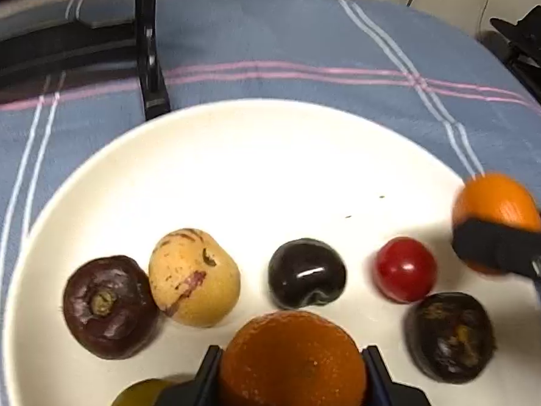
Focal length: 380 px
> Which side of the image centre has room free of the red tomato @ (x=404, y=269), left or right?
Left
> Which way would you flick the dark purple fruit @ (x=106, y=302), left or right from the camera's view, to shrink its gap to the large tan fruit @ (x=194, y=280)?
Right
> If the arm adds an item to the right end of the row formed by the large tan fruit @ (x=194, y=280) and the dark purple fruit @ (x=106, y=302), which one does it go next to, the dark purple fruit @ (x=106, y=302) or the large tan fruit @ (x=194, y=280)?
The large tan fruit
